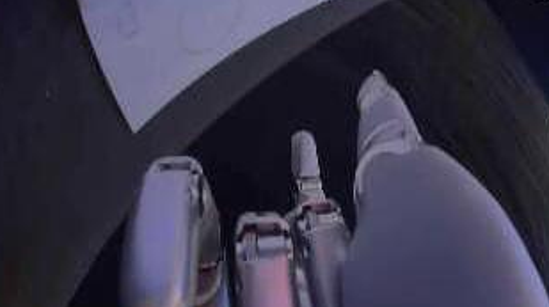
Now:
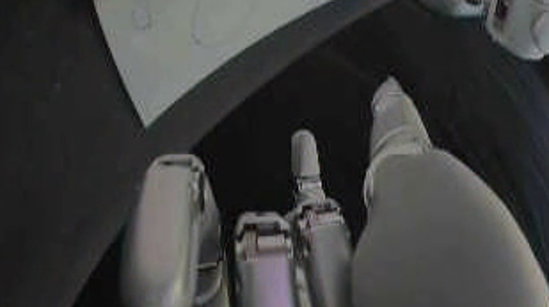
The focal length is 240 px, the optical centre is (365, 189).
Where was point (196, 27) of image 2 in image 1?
[183, 33]
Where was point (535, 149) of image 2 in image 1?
[528, 149]
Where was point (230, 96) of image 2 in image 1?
[219, 100]
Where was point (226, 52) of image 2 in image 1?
[214, 56]
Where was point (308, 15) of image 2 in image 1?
[296, 18]
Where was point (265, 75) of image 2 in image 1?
[254, 78]
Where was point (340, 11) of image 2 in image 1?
[329, 14]
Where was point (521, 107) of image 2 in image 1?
[514, 107]
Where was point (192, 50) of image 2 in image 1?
[180, 55]
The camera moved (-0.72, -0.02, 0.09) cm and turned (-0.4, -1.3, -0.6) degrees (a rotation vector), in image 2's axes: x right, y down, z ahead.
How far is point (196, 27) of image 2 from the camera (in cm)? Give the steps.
In image 1: (183, 33)
Lens distortion: too large to triangulate
Depth by eye ≈ 13.8 cm
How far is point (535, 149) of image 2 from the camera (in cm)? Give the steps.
In image 1: (528, 149)
Lens distortion: too large to triangulate
Depth by eye ≈ 143.2 cm
